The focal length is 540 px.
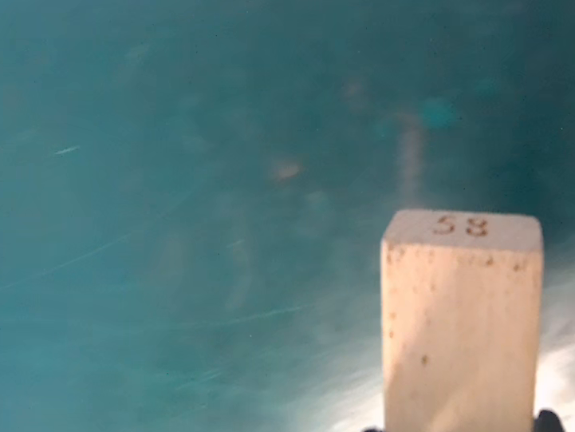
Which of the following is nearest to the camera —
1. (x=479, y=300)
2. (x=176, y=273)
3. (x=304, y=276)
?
(x=479, y=300)

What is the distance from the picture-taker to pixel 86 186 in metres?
0.19

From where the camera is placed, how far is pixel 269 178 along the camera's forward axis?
155 millimetres

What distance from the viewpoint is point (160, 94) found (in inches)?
6.50

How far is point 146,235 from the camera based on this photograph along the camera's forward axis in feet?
0.59

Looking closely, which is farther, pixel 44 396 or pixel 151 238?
pixel 44 396

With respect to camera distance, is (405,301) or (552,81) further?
(552,81)

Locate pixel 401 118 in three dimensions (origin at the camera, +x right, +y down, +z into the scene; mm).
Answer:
(29, -23, 132)

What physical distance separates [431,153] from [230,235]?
6.5 centimetres

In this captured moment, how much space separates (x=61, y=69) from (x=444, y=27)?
0.387ft

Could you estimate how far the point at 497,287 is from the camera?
0.08 m

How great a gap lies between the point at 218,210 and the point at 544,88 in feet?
0.32

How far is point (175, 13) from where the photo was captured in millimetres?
156

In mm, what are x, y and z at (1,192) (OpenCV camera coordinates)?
(-88, -9, 205)

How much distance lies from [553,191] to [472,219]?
0.05 m

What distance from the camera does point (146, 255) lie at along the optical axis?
7.19 inches

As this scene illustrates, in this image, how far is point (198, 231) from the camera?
0.561ft
